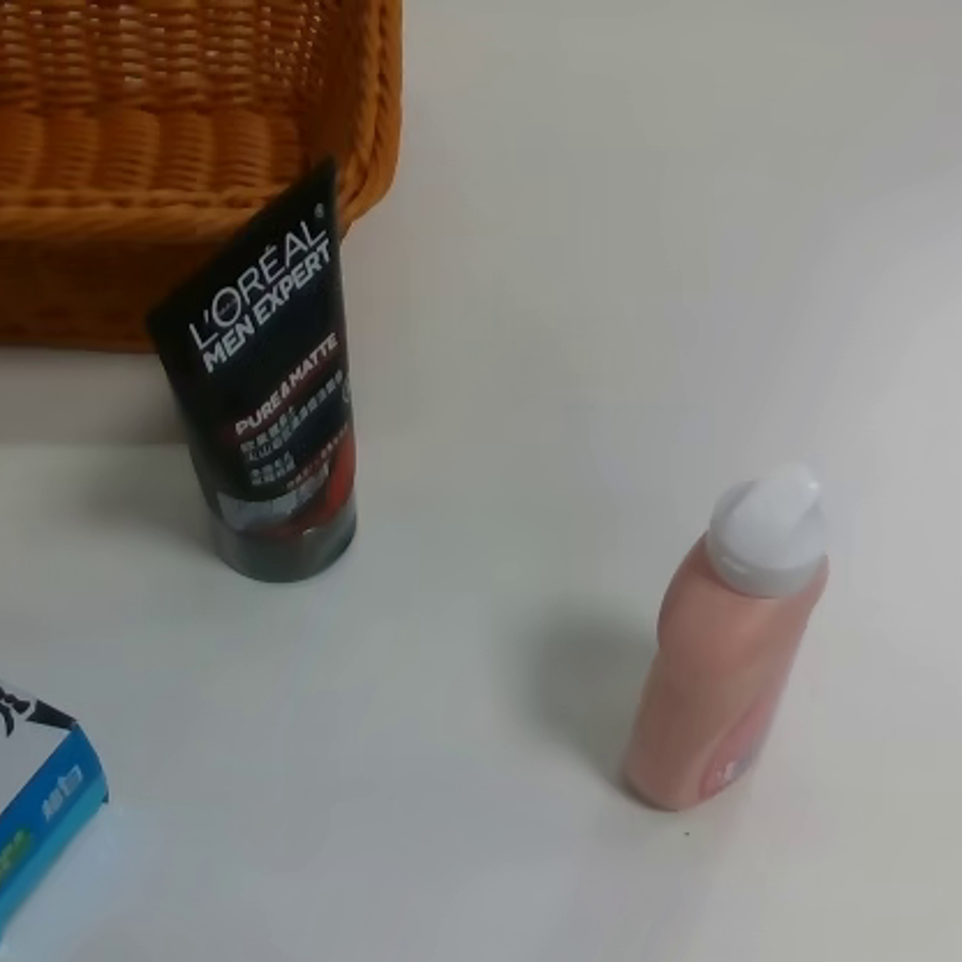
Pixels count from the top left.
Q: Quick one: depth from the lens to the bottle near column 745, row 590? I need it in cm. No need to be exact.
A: 33 cm.
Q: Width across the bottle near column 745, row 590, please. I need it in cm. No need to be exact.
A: 4 cm.
